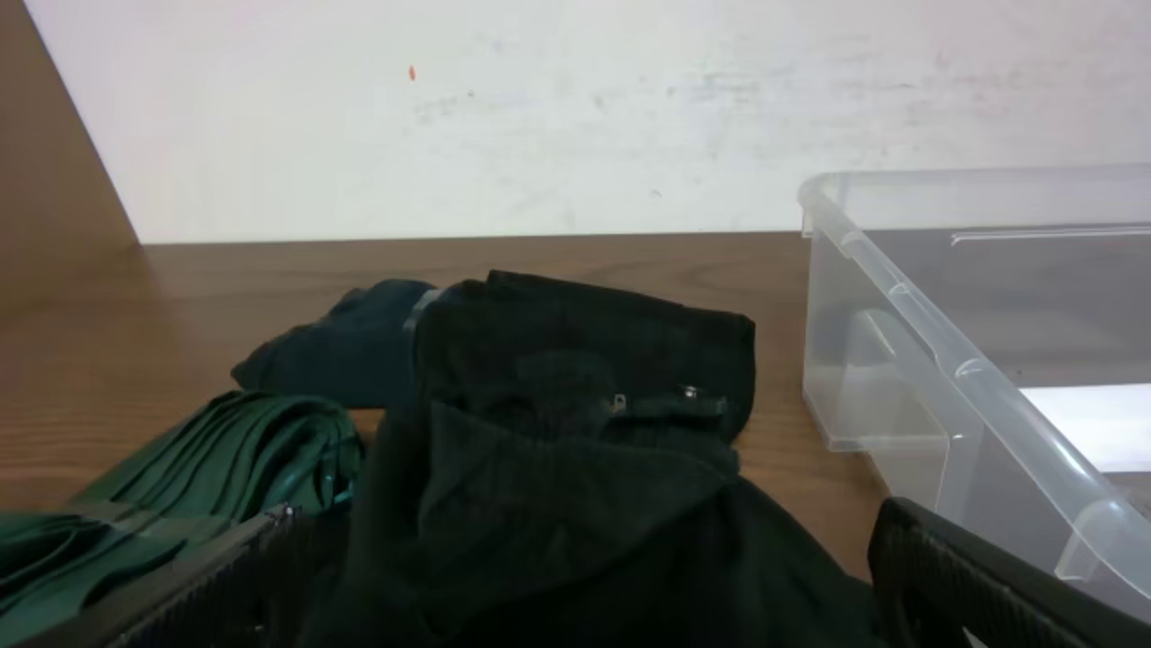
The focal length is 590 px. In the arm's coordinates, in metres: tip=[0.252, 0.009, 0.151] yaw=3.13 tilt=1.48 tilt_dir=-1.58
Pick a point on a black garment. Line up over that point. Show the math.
Black garment: pixel (337, 359)
Spot straight below the gripper: below the picture
Gap right in the picture ≈ -0.169 m
Gap up in the picture ≈ 0.259 m
Picture right, in the arm's axes = (cos(yaw), sin(yaw)) = (cos(3.13), sin(3.13)) = (-1.000, 0.012)
Picture up, in the arm's axes = (-sin(yaw), cos(yaw)) = (-0.012, -1.000)
Move = gap right × picture right + gap up × picture up = -0.169 × (-1.000, 0.012) + 0.259 × (-0.012, -1.000) = (0.166, -0.261) m
Goal = tip + move = (0.252, 0.009) + (0.166, -0.261) = (0.418, -0.252) m
Length of the move = √(0.166² + (-0.261)²) = 0.309 m
Lined up to begin with (within 0.02 m)? 0.309 ≥ 0.02, so no
